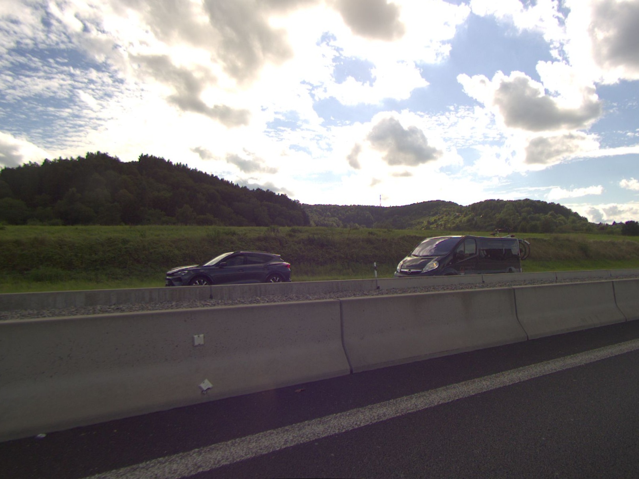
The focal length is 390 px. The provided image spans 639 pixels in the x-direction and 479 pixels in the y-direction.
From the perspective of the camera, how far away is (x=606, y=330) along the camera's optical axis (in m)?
7.00

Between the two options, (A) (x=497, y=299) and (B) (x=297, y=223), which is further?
(B) (x=297, y=223)

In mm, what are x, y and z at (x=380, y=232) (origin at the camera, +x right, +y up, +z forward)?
(5516, 635, 35909)

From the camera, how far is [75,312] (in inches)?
180

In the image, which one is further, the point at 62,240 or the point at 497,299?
the point at 62,240

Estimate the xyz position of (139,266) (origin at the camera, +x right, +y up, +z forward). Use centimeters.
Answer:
(-979, -139, 2131)

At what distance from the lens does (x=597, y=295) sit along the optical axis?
8.11 m

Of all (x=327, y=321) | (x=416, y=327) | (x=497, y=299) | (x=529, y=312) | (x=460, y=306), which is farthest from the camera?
(x=529, y=312)

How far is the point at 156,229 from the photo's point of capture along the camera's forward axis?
26.4 metres

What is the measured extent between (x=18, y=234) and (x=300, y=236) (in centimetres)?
1684

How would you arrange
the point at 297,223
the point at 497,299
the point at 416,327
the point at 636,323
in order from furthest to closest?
the point at 297,223 > the point at 636,323 > the point at 497,299 > the point at 416,327

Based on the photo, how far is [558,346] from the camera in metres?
6.02

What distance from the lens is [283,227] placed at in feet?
113

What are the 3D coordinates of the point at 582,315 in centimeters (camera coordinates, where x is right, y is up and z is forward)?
(502, -139, 756)

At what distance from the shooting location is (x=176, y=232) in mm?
26328

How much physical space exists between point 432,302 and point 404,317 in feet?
1.86

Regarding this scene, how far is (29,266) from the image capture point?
18.6m

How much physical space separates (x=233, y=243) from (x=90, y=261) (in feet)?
27.2

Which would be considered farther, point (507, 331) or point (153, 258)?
point (153, 258)

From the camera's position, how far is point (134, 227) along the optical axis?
90.2 feet

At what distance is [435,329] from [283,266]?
928 centimetres

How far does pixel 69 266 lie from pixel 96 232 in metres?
4.46

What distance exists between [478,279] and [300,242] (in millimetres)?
19090
